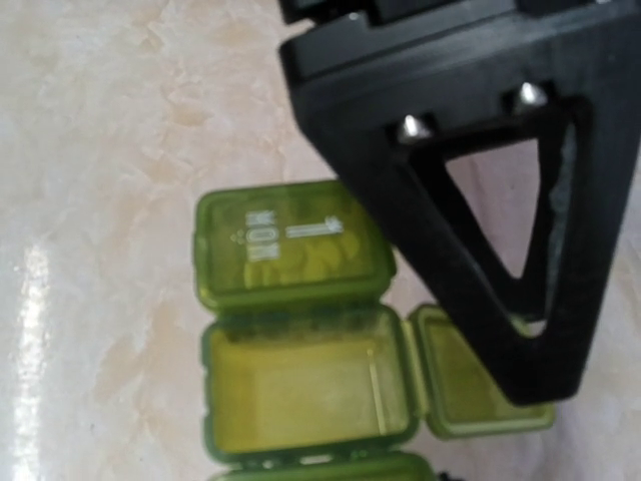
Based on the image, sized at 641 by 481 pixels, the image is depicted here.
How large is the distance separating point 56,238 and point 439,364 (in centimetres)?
18.7

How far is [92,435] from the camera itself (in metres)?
0.182

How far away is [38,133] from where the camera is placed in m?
0.239

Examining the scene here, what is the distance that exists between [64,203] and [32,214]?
1.6cm

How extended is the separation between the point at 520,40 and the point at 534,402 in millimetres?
71

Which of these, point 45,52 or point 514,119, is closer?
point 514,119

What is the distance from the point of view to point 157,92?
26.3 centimetres

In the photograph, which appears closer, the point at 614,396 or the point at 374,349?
the point at 374,349

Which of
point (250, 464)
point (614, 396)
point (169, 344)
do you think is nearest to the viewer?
point (250, 464)

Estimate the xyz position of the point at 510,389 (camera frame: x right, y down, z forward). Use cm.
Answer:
(4.0, 3.1, 9.9)

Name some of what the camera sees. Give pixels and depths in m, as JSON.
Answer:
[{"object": "MON lid", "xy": [290, 245], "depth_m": 0.094}]

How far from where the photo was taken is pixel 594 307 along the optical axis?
9.0 centimetres

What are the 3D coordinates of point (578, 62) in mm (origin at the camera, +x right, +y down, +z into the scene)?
(42, -28, 74)

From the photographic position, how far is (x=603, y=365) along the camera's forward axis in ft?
0.770

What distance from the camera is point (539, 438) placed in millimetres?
212

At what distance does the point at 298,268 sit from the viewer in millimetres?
92

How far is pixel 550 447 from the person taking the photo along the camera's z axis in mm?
211

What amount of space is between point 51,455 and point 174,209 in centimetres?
11.9
